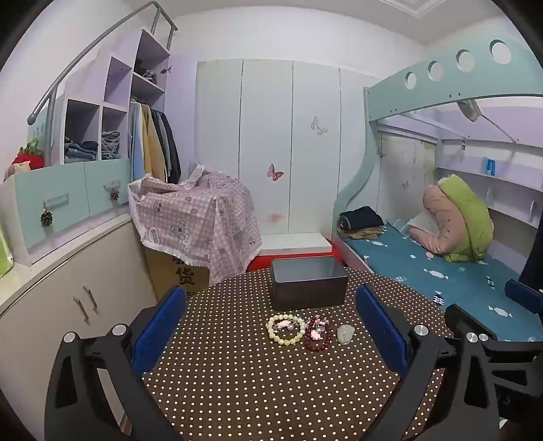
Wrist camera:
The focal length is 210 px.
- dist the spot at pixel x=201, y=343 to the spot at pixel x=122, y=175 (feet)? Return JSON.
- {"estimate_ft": 3.2}
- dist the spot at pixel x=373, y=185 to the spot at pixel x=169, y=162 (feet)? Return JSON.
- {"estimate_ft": 5.4}
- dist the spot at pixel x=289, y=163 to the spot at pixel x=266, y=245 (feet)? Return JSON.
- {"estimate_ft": 2.2}
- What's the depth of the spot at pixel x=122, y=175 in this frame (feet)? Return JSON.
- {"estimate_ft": 2.8}
